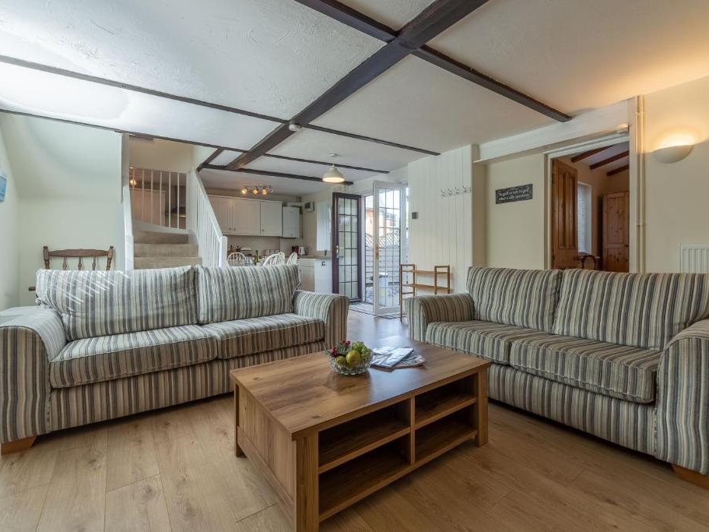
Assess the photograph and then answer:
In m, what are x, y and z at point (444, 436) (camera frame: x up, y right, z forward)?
(-0.84, 0.45, 1.69)

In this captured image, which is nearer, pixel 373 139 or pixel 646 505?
pixel 646 505

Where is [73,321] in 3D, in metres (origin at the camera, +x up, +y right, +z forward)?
(-0.36, -1.82, 2.29)

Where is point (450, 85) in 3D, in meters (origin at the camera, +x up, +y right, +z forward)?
(1.46, 0.78, 2.77)

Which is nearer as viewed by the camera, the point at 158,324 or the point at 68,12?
the point at 68,12

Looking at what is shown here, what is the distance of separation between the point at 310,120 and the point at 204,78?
1.03 m

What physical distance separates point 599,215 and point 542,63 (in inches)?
177

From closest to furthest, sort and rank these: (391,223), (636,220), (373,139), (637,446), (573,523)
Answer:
(573,523), (637,446), (636,220), (373,139), (391,223)

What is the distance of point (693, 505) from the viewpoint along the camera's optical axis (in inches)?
52.5

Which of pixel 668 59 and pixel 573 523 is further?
pixel 668 59

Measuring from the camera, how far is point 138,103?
320 cm

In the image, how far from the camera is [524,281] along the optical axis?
2.61 m

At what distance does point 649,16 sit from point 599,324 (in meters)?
1.83

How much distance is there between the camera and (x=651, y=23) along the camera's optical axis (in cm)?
202

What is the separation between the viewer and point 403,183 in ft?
18.9

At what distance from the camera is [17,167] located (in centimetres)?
365

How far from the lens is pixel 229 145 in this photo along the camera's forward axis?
4.42 metres

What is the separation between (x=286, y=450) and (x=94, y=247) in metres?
4.17

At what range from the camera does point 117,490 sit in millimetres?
1505

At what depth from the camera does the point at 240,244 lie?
760cm

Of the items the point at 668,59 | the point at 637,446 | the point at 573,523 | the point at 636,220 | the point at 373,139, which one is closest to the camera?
the point at 573,523

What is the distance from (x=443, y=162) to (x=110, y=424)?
174 inches

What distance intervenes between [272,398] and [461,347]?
4.86 feet
